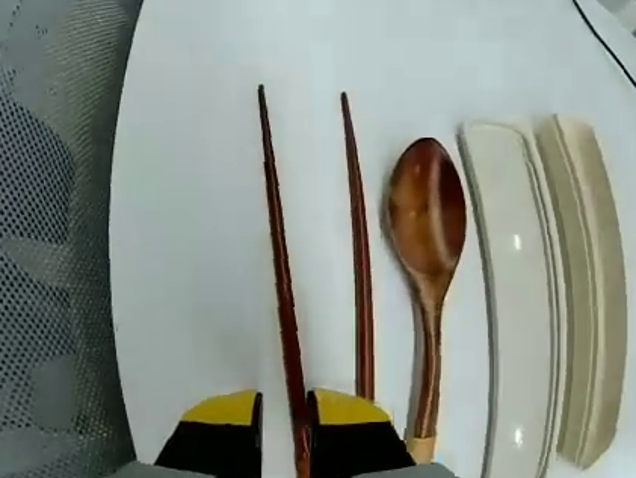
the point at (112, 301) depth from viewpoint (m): 0.118
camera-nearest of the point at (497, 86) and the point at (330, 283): point at (330, 283)
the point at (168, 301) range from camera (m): 0.122
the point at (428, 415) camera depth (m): 0.123
